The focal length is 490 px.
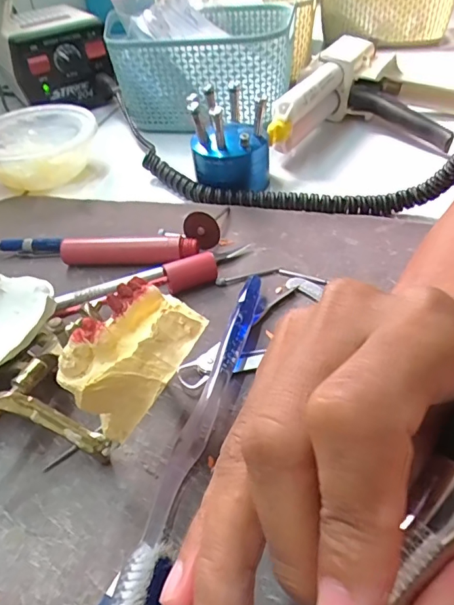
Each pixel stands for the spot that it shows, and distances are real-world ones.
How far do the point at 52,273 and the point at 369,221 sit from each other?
0.700ft

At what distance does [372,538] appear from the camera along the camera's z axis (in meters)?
0.094

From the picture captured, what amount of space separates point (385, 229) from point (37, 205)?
0.266 m

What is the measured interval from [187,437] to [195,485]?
0.064 feet

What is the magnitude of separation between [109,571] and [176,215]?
239 mm

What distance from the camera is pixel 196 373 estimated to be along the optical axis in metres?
0.243

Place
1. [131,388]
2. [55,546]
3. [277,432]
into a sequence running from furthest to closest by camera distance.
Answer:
[55,546]
[131,388]
[277,432]

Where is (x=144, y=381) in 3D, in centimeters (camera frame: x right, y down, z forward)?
(-2.7, 2.6, 16.2)

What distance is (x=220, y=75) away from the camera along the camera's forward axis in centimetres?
41.6

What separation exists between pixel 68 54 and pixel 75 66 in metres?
0.015

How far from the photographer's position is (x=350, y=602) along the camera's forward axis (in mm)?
94

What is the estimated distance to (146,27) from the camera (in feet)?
1.354

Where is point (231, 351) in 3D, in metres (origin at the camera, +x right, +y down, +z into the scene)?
(0.002, 0.024, 0.236)

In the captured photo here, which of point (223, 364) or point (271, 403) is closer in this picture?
point (271, 403)

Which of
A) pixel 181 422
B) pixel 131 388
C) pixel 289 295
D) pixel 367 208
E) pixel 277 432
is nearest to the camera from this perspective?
pixel 277 432

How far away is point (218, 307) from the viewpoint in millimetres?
279

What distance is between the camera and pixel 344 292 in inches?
5.40

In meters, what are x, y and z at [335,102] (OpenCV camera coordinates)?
(0.099, -0.182, 0.444)

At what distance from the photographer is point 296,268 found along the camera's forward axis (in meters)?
0.298

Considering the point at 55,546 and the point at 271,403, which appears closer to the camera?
the point at 271,403

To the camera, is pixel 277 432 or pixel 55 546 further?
pixel 55 546

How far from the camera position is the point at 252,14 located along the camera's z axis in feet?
1.579
